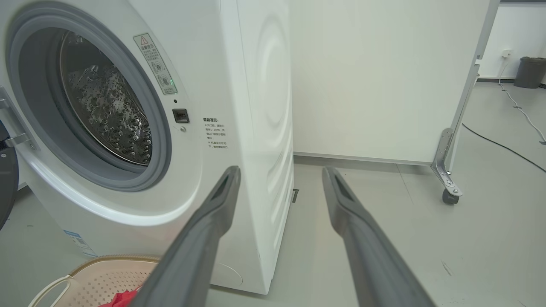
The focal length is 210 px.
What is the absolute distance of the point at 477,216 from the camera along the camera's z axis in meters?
0.697

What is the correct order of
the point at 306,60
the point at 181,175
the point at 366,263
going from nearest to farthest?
the point at 366,263 < the point at 181,175 < the point at 306,60

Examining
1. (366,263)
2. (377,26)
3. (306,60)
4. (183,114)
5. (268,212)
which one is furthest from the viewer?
(306,60)

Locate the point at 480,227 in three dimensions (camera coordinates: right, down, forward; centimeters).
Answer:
(69.0, 19.8, 65.7)

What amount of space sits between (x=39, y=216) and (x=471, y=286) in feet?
5.087

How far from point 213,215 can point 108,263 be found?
59.1 centimetres

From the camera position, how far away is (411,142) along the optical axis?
2.770ft

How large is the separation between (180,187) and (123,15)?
268mm

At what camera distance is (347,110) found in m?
0.847

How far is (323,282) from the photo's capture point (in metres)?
0.557

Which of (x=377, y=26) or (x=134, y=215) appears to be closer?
(x=134, y=215)

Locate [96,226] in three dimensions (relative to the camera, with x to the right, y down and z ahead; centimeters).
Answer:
(-43.0, 14.5, 51.0)

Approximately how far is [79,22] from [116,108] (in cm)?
23.3

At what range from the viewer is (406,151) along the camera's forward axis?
868 millimetres

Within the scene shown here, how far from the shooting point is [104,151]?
1.660ft

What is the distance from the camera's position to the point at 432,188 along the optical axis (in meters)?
0.844

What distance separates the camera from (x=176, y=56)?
255 millimetres

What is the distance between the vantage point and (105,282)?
1.669 feet

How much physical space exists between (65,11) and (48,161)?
343 millimetres

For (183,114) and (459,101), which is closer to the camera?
(183,114)

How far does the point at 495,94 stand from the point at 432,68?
2.185 m

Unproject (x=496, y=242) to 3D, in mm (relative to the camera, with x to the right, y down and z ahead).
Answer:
(691, 230, 602)

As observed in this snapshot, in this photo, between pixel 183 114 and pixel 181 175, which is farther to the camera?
pixel 181 175
